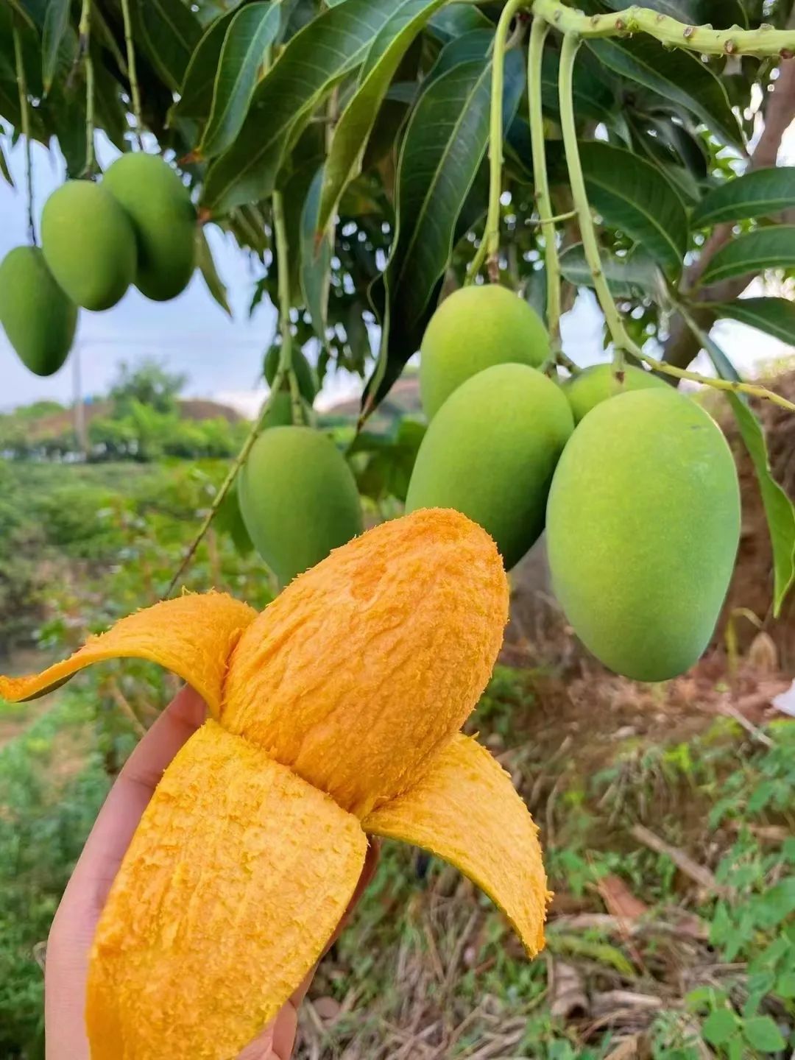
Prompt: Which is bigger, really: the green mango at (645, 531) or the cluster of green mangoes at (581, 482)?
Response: the cluster of green mangoes

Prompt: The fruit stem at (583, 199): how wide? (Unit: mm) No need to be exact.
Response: about 5mm

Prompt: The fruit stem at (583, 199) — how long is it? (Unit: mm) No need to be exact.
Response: about 142mm

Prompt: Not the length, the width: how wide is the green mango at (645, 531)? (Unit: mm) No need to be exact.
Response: about 72mm

